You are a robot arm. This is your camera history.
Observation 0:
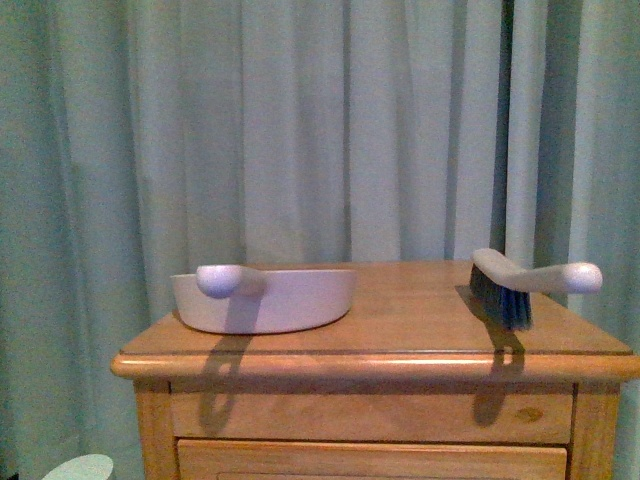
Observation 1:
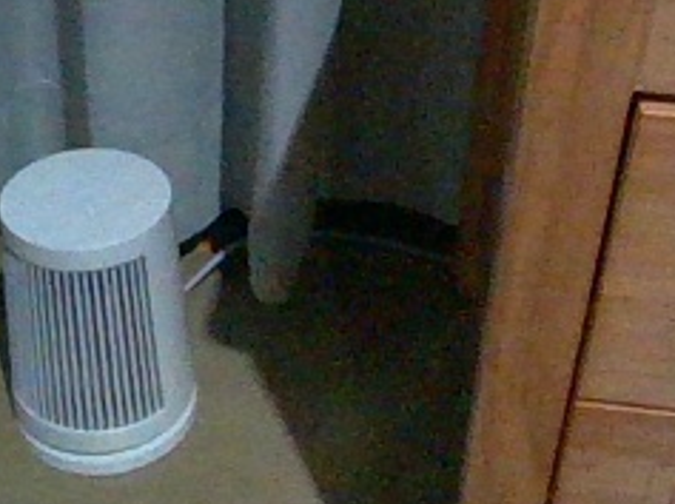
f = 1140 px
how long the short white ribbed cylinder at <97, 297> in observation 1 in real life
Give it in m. My estimate is 0.228 m.
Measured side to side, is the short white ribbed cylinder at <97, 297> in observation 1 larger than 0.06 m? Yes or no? Yes.
